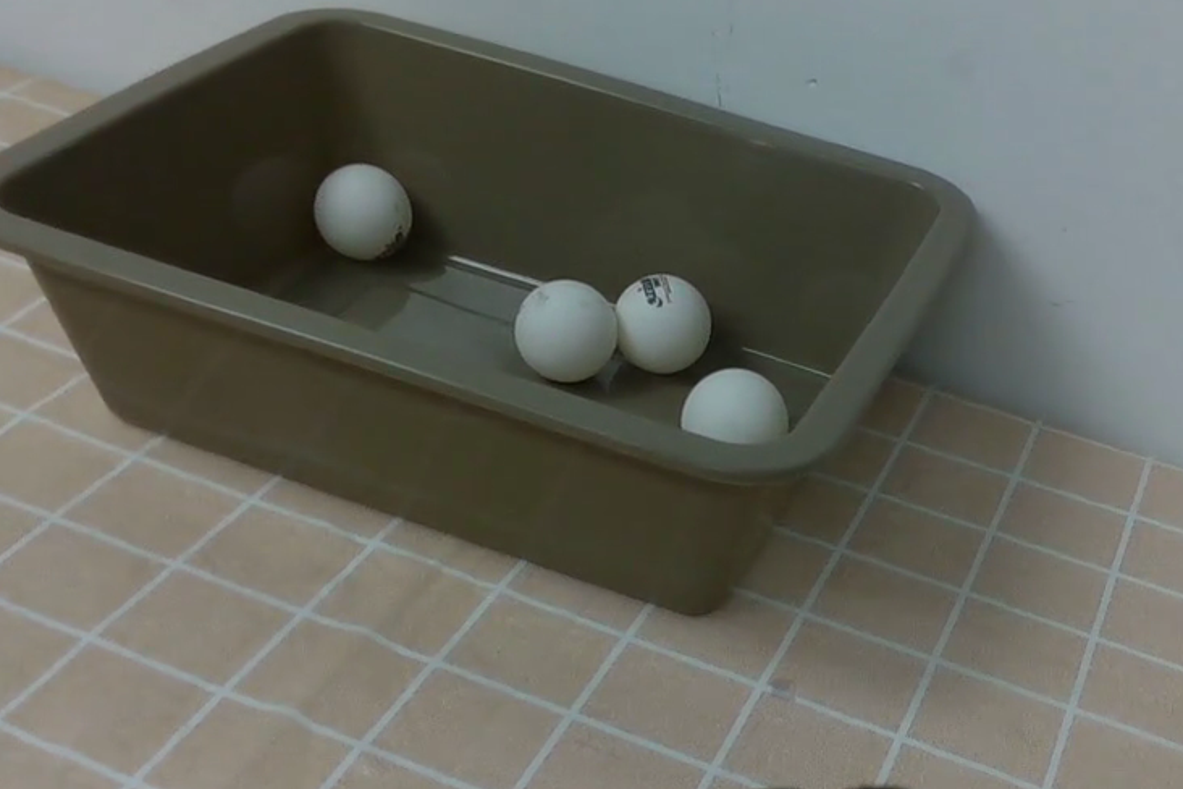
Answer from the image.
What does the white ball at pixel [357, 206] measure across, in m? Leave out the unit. 0.039
